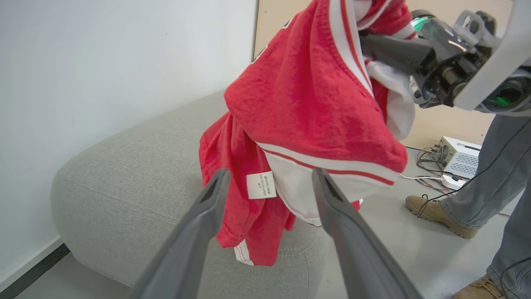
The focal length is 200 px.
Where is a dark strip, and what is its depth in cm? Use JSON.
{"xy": [59, 254], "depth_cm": 53.6}
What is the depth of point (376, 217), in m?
0.86
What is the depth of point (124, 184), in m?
0.36
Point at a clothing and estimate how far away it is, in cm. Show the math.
Location: (321, 113)
Opposite edges: (249, 65), (383, 187)
Span in pixels = sqrt((383 - 249)^2 + (187 - 65)^2) = 181 px
Actual span ≈ 14.4 cm
Depth = focal length * actual span / span in pixels = 200 * 14.4 / 181 = 15.9 cm
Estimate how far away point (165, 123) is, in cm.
52.7
